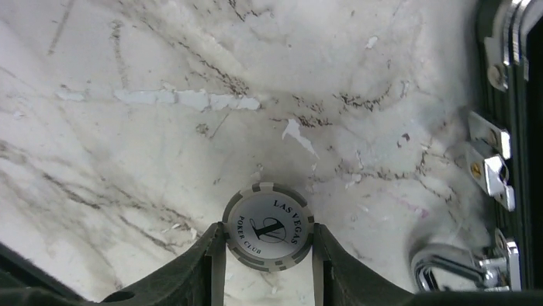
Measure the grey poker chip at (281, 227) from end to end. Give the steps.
Actual size ≈ 3.7 cm
Endpoints: (224, 227), (313, 227)
Apparent size = 313 - 224 = 89 px
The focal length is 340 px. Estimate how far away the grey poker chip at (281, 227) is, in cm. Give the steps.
Depth = focal length * actual size / apparent size = 340 * 3.7 / 89 = 14.1 cm
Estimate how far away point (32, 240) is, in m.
0.190
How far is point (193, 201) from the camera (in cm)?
16.4
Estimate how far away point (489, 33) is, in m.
0.092
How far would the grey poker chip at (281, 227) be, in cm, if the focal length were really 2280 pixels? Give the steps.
Depth = focal length * actual size / apparent size = 2280 * 3.7 / 89 = 94.8 cm
